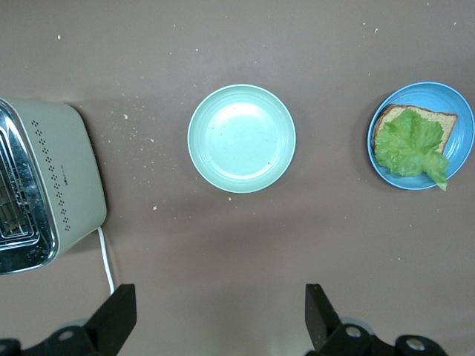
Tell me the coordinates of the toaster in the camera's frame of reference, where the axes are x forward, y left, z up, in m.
[0.402, 0.265, -0.017]
